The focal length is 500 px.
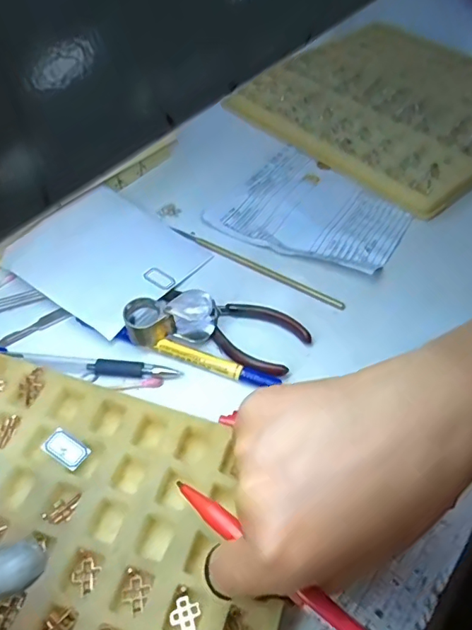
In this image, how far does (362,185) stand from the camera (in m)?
0.436

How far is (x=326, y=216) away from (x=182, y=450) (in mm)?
228

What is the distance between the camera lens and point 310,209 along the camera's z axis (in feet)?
1.368

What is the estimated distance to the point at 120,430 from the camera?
28.2cm

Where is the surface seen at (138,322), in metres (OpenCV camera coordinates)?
(-0.062, 0.005, 0.322)

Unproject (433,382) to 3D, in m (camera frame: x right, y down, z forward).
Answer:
(0.076, 0.026, 0.193)

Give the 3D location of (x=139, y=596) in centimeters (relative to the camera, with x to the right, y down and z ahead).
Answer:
(-4.5, 13.1, 23.5)

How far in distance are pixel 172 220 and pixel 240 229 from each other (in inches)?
2.23

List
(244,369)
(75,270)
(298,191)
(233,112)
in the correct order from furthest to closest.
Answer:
1. (233,112)
2. (298,191)
3. (75,270)
4. (244,369)

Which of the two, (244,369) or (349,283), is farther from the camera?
(349,283)

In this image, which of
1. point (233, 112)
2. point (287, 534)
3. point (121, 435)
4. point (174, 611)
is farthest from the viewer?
point (233, 112)

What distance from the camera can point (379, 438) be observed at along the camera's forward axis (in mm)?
180

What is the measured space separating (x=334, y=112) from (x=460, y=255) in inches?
7.43

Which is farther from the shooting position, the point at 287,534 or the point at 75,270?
the point at 75,270

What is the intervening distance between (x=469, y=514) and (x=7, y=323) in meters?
0.306

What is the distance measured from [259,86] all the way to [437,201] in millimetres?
227

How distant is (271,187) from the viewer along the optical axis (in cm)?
43.6

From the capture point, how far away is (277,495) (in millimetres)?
177

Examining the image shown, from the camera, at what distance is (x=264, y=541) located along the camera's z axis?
0.173 meters

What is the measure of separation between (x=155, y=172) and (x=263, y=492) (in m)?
0.340

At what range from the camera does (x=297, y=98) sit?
50.2 centimetres

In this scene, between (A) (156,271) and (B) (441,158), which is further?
(B) (441,158)

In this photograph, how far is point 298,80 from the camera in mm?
527
